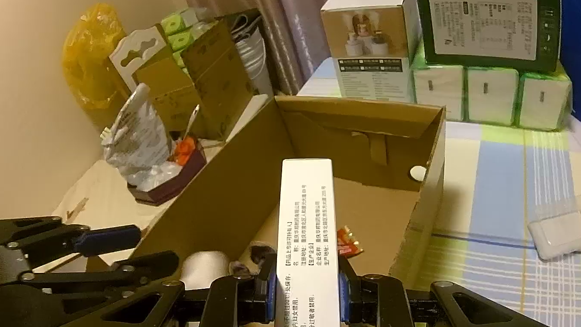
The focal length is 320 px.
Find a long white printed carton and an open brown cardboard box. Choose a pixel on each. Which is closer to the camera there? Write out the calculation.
Long white printed carton: pixel (307, 254), depth ≈ 12.5 cm
Open brown cardboard box: pixel (429, 163), depth ≈ 24.5 cm
Depths: 12.5 < 24.5
Closer to the camera: long white printed carton
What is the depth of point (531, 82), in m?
0.360
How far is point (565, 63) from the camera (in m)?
0.368
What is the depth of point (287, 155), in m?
0.445
